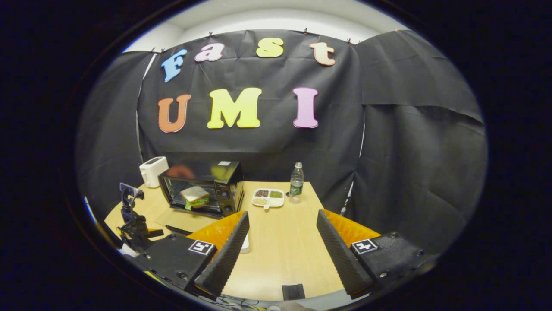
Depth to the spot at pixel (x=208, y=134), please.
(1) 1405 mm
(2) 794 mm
2
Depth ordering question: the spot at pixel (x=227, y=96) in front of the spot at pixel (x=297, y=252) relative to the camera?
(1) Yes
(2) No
2
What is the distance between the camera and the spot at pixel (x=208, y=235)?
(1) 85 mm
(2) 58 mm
1
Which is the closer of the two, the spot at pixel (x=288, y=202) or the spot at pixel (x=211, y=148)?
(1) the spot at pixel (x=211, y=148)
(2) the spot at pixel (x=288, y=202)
2
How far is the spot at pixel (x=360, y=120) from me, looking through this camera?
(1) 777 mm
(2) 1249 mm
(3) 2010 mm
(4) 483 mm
1
